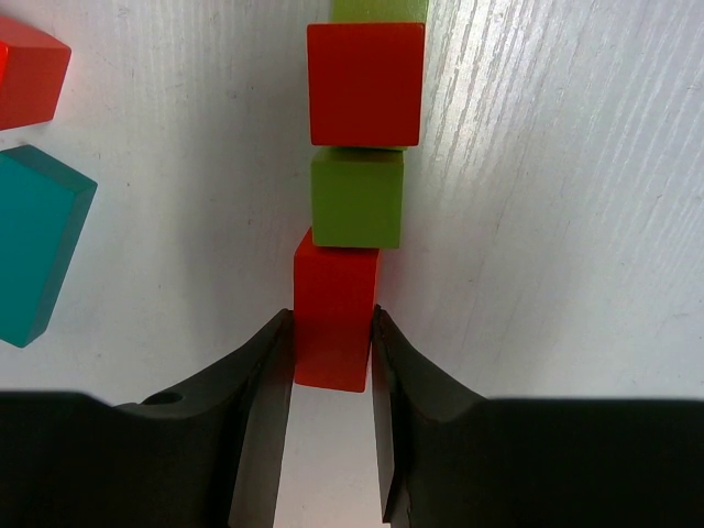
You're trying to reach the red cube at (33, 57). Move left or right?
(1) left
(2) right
1
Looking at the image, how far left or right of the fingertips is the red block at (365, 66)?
right by 0.9 centimetres
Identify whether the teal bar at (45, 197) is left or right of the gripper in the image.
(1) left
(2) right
1
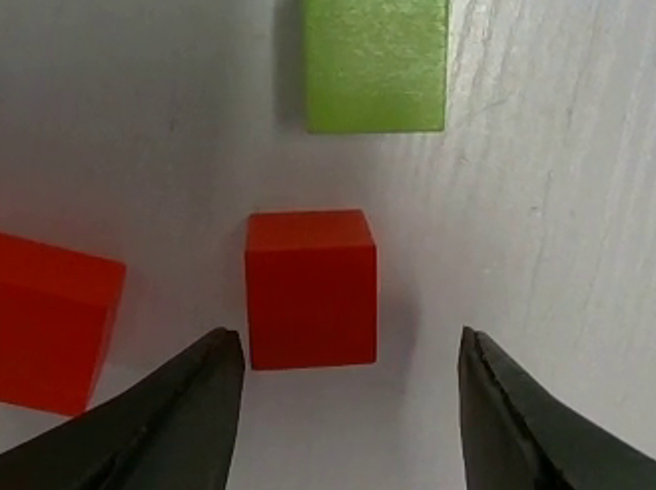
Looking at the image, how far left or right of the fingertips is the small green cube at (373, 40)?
right by 0.5 centimetres
